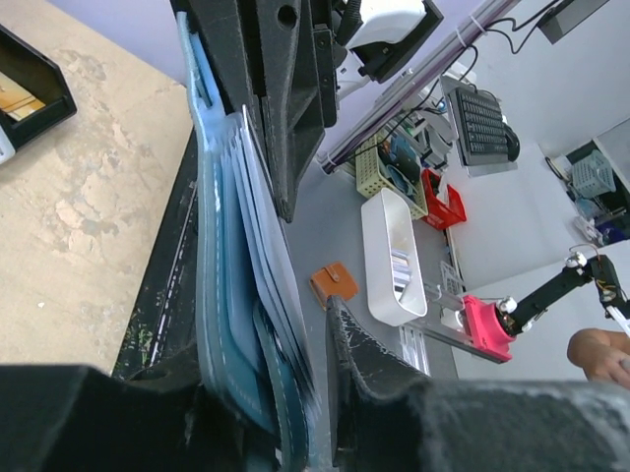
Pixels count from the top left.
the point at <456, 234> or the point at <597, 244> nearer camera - the point at <597, 244>
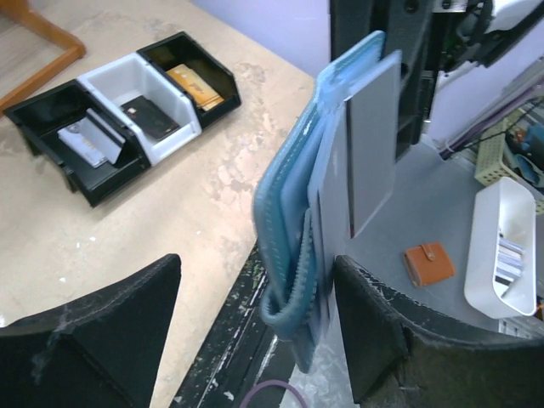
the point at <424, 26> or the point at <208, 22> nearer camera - the point at <424, 26>
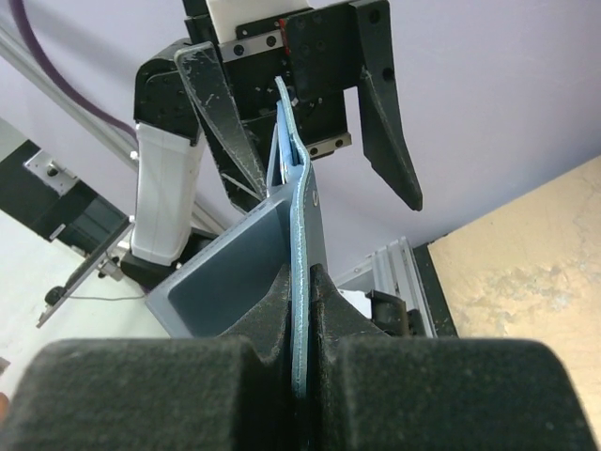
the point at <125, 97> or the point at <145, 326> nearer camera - the point at <125, 97>
